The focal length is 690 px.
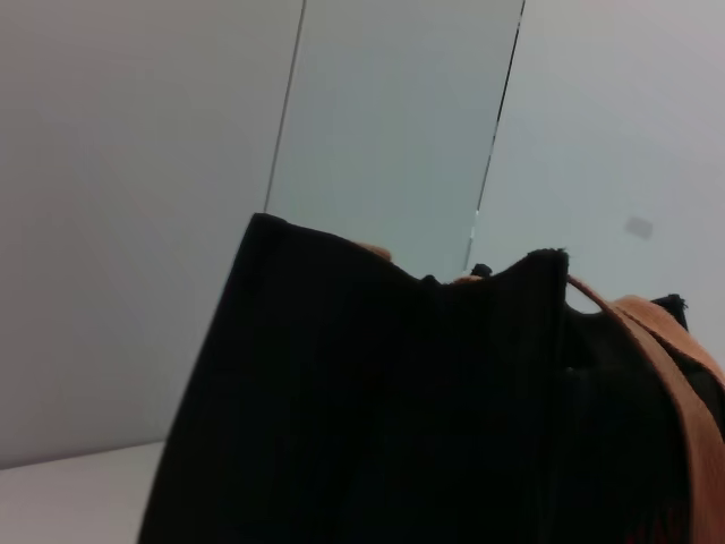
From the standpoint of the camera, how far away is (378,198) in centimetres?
76.2

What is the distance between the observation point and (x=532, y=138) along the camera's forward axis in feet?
2.98

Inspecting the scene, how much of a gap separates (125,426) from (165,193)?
0.676 ft

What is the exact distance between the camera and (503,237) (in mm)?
921

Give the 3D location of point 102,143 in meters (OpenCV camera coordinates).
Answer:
(-0.183, -0.096, 0.505)

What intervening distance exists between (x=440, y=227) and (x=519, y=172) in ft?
0.44

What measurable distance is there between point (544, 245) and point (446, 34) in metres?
0.29

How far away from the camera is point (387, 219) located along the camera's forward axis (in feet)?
2.57

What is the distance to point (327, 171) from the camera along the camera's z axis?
687 millimetres

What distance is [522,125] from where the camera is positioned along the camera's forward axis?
91.5 cm

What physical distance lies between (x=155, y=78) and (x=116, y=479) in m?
0.32

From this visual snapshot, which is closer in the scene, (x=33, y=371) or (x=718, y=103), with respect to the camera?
(x=33, y=371)

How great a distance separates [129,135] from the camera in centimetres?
51.9

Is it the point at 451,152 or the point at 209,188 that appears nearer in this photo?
the point at 209,188

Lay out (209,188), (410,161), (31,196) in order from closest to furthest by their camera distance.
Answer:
(31,196)
(209,188)
(410,161)

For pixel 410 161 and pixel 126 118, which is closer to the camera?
pixel 126 118

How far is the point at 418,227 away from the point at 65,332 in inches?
17.37

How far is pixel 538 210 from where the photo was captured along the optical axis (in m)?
0.90

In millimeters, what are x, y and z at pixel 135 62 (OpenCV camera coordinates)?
(-160, -155, 508)

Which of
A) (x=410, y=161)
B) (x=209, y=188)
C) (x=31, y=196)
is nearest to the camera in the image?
(x=31, y=196)

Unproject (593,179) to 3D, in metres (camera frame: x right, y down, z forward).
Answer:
(0.298, -0.120, 0.870)

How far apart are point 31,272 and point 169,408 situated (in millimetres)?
192

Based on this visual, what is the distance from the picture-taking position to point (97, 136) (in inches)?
19.69
